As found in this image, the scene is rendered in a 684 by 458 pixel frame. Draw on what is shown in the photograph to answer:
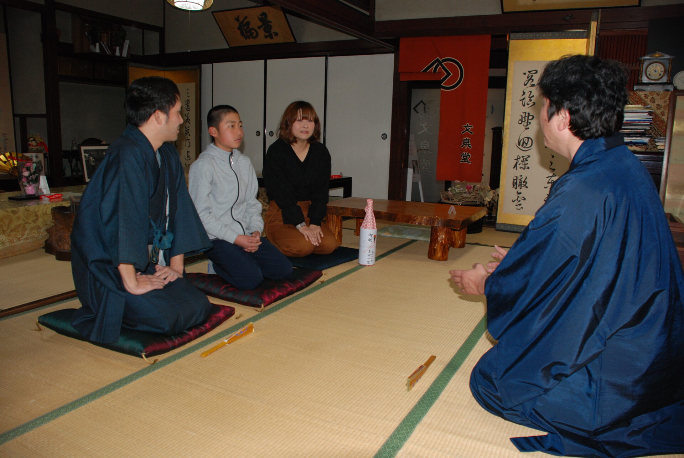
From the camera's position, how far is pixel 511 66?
507cm

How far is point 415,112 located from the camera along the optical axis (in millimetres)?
7730

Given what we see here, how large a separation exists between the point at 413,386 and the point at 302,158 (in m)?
2.14

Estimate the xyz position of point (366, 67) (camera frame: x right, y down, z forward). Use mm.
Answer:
(312, -2030, 6148)

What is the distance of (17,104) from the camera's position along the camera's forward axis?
6.89 metres

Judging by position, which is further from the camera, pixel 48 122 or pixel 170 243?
pixel 48 122

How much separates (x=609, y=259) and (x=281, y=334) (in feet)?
4.78

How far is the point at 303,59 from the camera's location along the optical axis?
6.56 m

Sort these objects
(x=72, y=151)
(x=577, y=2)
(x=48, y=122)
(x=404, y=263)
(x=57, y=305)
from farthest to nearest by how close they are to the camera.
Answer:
(x=72, y=151), (x=48, y=122), (x=577, y=2), (x=404, y=263), (x=57, y=305)

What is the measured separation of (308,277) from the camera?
119 inches

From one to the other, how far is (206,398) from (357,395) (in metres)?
0.54

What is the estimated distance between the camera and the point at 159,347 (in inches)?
79.5

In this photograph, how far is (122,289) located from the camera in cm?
200

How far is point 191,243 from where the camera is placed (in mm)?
2334

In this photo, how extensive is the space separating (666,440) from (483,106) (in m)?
4.40

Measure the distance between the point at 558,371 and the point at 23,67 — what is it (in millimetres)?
7809

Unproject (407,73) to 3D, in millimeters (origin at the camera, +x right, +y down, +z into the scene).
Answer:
(764, -1825, 5730)

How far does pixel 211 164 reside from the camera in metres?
2.80

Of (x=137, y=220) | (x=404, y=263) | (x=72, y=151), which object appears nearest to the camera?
(x=137, y=220)

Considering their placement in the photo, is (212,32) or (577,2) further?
(212,32)

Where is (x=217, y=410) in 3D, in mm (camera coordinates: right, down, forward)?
(-421, 612, 1646)

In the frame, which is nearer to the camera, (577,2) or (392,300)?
(392,300)

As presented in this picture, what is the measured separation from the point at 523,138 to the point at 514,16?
124 cm
